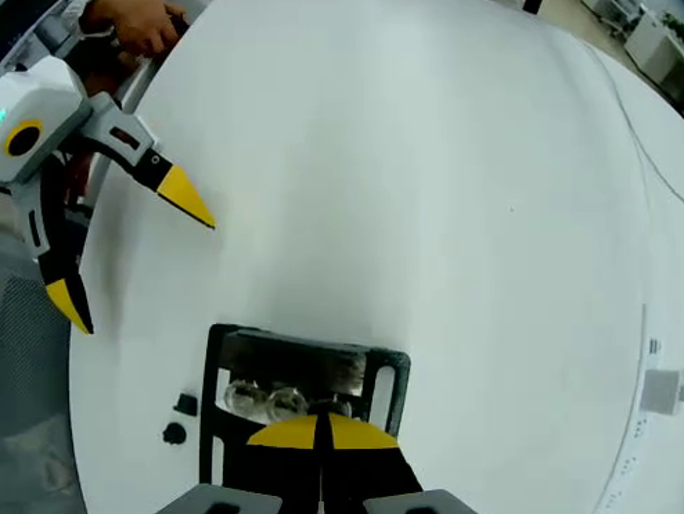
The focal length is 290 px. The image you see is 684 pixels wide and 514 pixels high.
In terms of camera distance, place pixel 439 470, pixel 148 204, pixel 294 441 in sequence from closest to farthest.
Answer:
pixel 294 441 → pixel 439 470 → pixel 148 204

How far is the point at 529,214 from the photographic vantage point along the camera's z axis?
19.7cm

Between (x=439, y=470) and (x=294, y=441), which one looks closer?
(x=294, y=441)

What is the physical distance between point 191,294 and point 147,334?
5.5 centimetres

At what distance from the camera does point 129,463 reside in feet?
0.535

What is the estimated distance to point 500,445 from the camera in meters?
0.159

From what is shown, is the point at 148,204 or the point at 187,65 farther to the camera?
the point at 187,65

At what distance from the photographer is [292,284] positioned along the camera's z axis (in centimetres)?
19.4

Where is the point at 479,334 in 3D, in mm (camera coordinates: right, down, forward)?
(95, 51, 180)

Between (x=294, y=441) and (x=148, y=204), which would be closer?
(x=294, y=441)

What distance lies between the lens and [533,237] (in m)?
0.193

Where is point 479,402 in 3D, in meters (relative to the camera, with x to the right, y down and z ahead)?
(0.097, 0.097, 0.169)

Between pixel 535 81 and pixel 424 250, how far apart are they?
10.16 inches

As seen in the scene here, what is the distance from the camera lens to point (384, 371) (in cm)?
17.6

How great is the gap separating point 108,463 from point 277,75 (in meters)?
0.420

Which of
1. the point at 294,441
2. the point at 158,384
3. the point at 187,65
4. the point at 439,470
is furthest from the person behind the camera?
the point at 187,65

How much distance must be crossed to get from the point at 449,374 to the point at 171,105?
1.177 ft

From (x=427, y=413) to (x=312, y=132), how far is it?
0.226 metres

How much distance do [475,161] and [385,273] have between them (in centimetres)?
11.9

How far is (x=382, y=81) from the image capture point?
23.4cm

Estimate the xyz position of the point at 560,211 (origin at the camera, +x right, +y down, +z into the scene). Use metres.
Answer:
(0.185, -0.042, 0.197)

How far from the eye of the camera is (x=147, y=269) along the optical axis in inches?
8.02

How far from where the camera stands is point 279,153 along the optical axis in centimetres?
22.0
